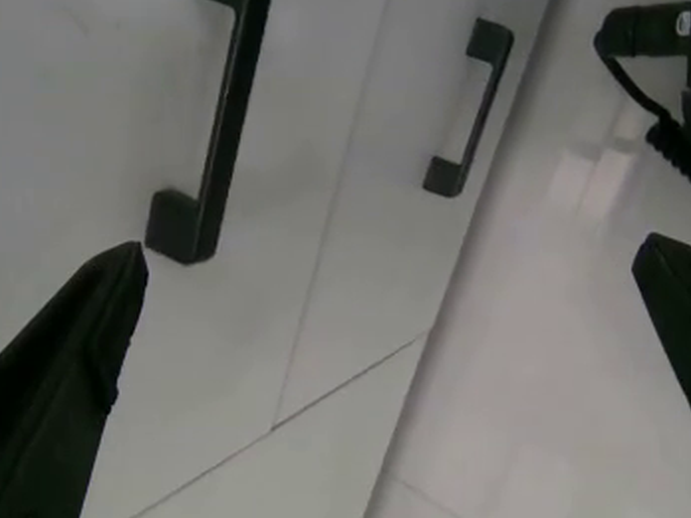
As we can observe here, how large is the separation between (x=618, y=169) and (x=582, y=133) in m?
0.039

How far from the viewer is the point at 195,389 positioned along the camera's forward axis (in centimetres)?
27.0

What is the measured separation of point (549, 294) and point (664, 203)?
11.5 cm

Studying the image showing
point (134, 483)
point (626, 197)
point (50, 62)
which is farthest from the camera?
point (626, 197)

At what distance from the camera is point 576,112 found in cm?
51.8

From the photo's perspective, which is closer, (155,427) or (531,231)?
(155,427)

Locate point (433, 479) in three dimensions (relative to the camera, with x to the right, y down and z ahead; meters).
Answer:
(0.089, 0.222, 0.640)

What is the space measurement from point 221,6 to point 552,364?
1.501 ft

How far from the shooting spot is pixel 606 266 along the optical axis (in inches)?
20.60

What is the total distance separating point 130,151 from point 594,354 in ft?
1.506

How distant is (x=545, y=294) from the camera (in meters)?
0.552

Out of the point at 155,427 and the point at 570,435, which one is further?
the point at 570,435

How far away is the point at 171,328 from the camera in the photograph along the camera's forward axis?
0.241 meters

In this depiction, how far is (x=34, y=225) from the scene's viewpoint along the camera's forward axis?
0.168m

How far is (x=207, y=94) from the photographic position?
0.196m

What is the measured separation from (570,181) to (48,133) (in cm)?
44.3

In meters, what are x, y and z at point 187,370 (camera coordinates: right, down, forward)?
(-0.063, 0.045, 0.258)

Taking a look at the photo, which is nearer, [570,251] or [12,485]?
[12,485]

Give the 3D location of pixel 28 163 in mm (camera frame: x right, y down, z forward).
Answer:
(-78, -23, 161)

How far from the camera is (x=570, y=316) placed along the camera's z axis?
1.781 ft

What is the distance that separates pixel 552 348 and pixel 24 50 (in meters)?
0.492

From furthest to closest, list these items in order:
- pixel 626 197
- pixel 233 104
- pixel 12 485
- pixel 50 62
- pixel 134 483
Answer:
pixel 626 197
pixel 134 483
pixel 233 104
pixel 50 62
pixel 12 485

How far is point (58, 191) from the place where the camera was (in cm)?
17.0
